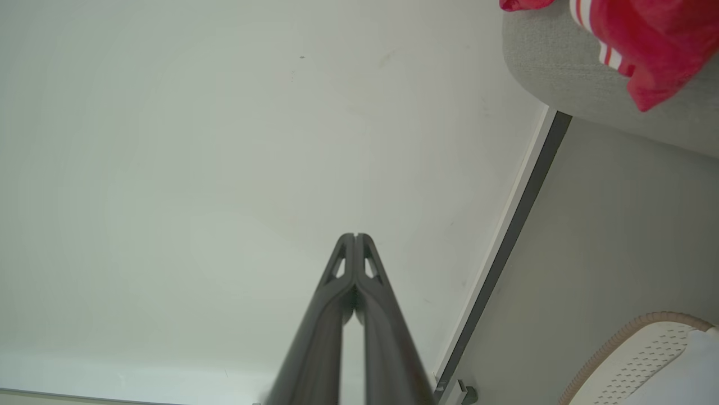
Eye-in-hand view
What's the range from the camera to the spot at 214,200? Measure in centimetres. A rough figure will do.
About 66 centimetres
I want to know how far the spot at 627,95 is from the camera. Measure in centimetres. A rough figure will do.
About 19 centimetres
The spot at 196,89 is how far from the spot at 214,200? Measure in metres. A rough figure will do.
About 0.25 metres
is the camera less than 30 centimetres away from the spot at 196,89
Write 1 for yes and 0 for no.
0
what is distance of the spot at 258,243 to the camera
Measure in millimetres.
About 716 millimetres
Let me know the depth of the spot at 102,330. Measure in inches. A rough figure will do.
About 34 inches
